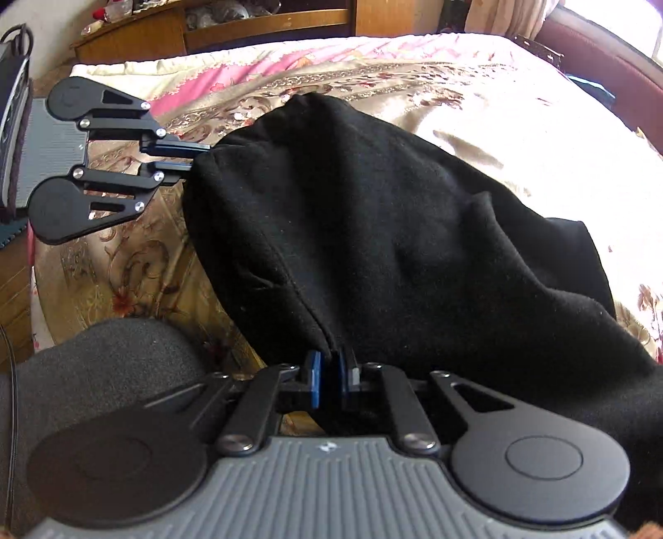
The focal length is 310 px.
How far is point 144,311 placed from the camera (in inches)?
8.65

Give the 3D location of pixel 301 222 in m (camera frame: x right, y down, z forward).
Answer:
(-0.014, -0.033, 0.177)

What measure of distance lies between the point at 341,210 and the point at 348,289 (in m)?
0.05

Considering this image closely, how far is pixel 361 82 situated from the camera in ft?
1.25

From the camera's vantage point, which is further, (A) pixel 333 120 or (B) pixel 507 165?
(B) pixel 507 165

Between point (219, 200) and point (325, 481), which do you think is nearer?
point (325, 481)

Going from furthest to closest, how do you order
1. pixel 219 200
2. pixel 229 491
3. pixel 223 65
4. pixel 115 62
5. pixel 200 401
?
1. pixel 115 62
2. pixel 223 65
3. pixel 219 200
4. pixel 200 401
5. pixel 229 491

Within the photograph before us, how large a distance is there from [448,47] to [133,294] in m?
0.90

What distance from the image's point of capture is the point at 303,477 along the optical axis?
47 millimetres

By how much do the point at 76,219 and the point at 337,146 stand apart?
0.574 ft

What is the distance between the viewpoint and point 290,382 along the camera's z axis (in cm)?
9.2

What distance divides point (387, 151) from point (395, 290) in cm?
10.4

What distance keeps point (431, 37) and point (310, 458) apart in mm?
987

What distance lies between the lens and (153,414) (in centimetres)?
6.1

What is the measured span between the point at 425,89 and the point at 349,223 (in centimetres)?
35.7

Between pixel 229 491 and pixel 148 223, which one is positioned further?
pixel 148 223

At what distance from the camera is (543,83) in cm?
53.2

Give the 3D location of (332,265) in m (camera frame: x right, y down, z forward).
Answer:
(0.003, -0.008, 0.164)

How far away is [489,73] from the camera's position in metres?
0.49

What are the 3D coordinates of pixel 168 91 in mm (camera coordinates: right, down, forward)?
(-266, -318, 398)

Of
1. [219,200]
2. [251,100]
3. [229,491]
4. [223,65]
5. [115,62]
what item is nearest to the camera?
[229,491]

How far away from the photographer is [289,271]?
0.488ft

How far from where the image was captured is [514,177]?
27.1 centimetres
